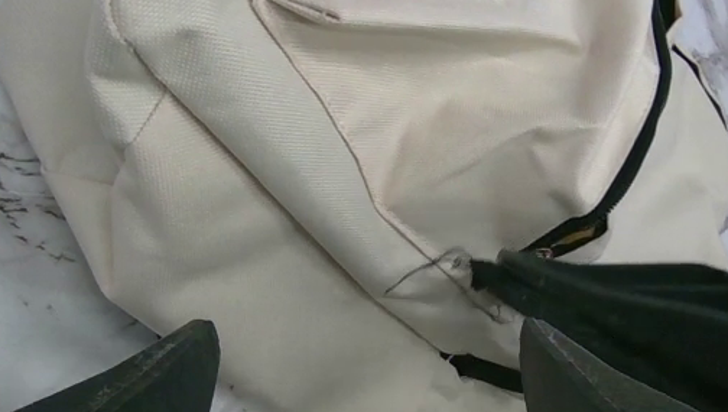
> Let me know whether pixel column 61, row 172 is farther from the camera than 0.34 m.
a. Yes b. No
b.
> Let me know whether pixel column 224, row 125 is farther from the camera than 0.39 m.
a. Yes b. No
b.
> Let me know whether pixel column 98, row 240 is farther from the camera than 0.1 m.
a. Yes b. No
a.
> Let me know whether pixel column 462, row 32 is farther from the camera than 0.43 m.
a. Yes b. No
b.
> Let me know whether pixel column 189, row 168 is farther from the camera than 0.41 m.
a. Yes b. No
b.
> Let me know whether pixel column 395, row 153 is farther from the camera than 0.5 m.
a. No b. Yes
a.
